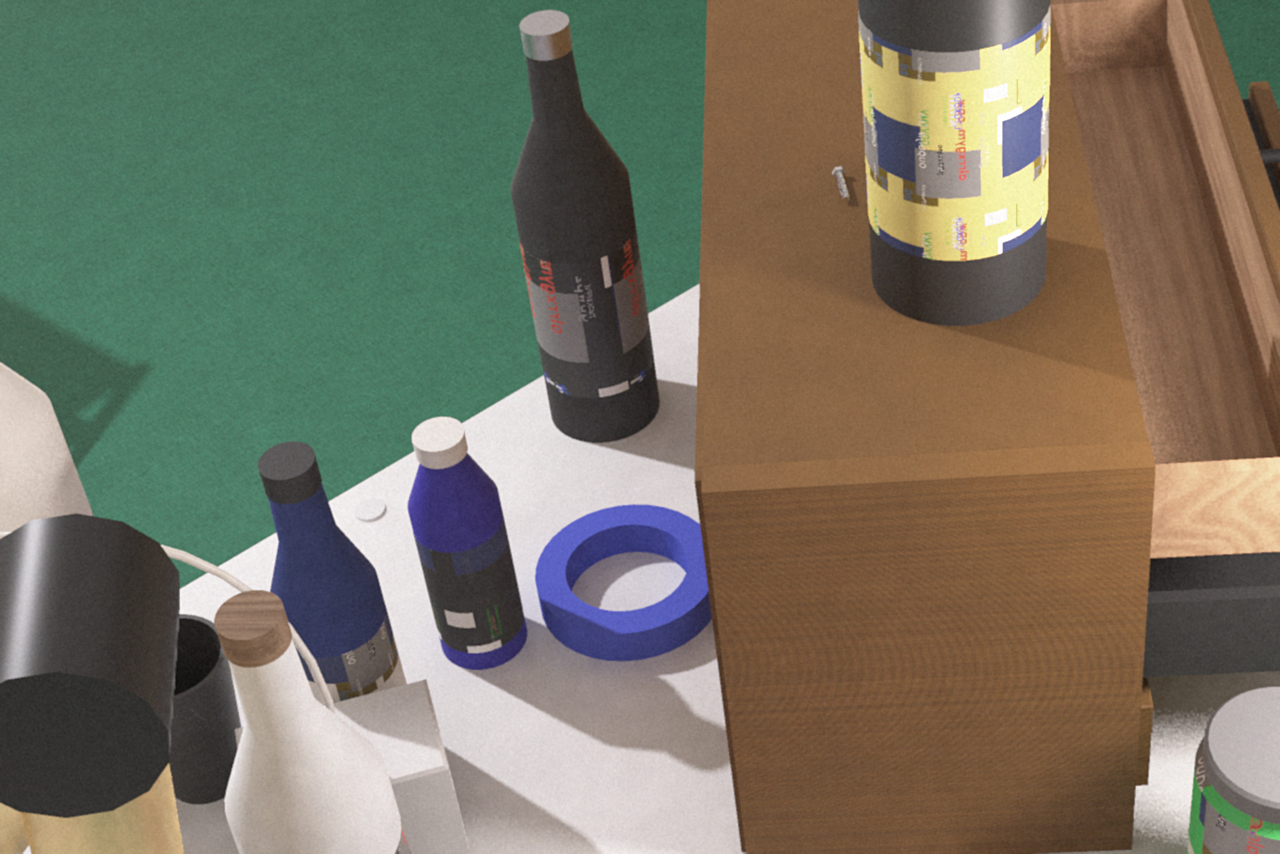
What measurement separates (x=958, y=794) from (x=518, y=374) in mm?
1731

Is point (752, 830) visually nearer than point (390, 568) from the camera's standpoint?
Yes

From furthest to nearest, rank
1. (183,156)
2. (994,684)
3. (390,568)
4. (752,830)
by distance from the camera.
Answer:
(183,156)
(390,568)
(752,830)
(994,684)

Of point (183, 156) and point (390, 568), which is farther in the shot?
point (183, 156)

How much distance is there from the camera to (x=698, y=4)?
11.409 ft

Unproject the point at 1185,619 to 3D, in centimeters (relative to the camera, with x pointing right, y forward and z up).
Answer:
(27.2, 105.2, -9.6)

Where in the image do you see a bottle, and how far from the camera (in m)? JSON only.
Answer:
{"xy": [580, 252], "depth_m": 1.327}

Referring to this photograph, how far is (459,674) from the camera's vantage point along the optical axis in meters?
1.278

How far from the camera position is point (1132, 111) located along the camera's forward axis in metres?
1.319

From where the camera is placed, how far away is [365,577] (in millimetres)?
1135

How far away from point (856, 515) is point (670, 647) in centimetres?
32.1

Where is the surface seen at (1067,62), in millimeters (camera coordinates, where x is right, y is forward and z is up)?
(275, 1356, 234)

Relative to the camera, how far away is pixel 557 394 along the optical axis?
141.6 centimetres

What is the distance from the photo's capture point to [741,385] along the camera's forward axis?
40.41 inches

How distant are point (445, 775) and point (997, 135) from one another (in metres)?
0.437

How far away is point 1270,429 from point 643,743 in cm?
39.5

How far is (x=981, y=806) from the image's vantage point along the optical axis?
1.106m

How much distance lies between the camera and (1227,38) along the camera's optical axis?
3217mm
